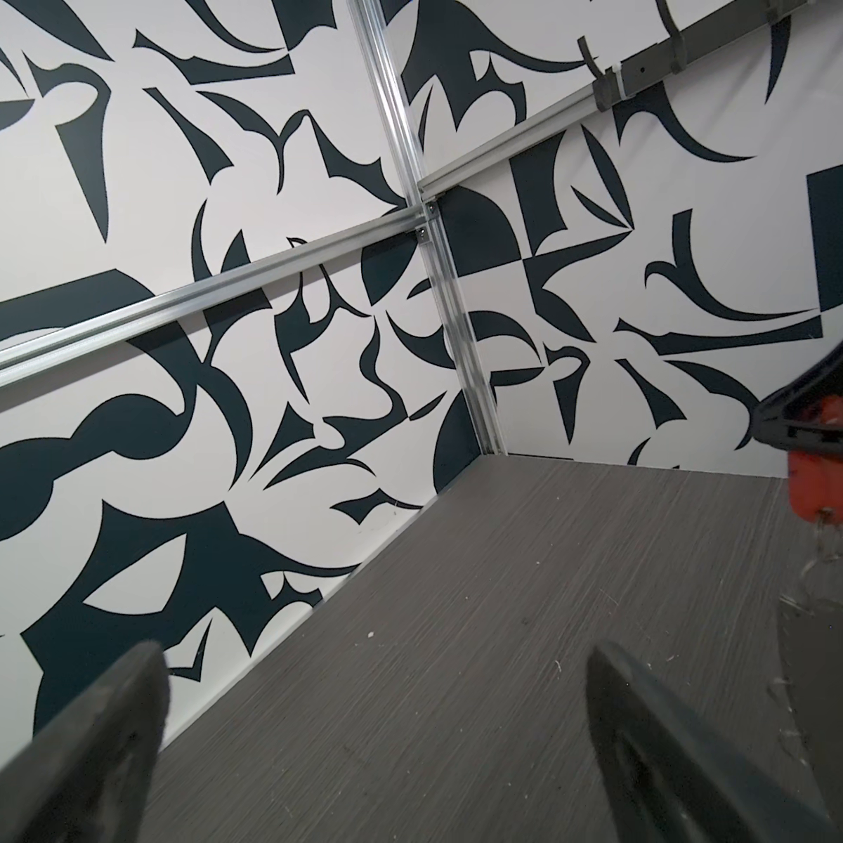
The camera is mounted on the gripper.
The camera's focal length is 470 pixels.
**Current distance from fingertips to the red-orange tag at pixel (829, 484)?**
The Euclidean distance from the gripper fingertips to the red-orange tag at pixel (829, 484) is 6.9 in.

